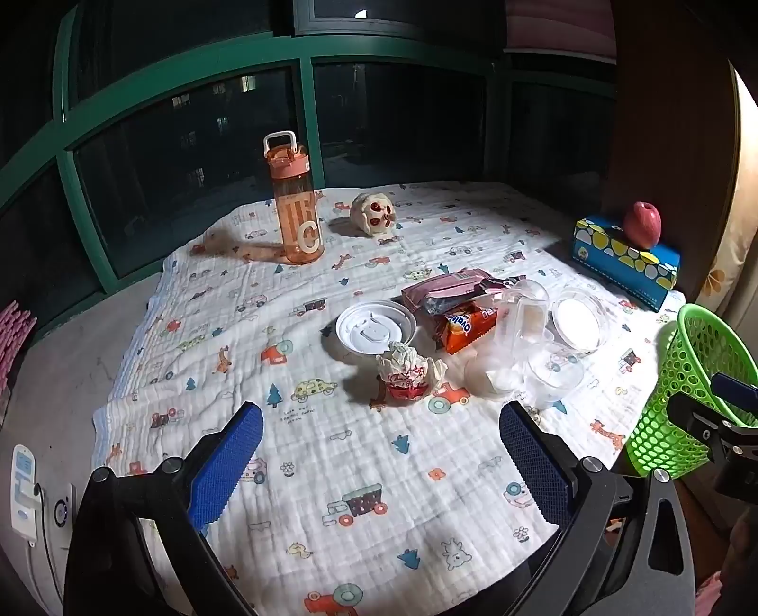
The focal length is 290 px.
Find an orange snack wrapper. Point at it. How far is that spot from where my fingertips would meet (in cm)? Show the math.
Where the fingertips would meet: pixel (377, 398), depth ~ 13.1 cm
Orange snack wrapper: pixel (469, 321), depth ~ 29.5 cm
Forward = object depth - fingertip depth = 29.5 - 13.1 = 16.4 cm
Right of the fingertips ~ 9.6 cm
Down from the fingertips ~ -3.5 cm
Total distance = sqrt(forward**2 + right**2 + down**2) = sqrt(16.4**2 + 9.6**2 + (-3.5)**2) = 19.3 cm
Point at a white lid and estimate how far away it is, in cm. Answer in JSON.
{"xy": [367, 328], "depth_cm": 36.4}
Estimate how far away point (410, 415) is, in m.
0.275
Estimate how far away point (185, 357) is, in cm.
34.4
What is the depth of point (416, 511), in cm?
20.1
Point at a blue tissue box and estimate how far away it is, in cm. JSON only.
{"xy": [596, 238], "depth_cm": 40.9}
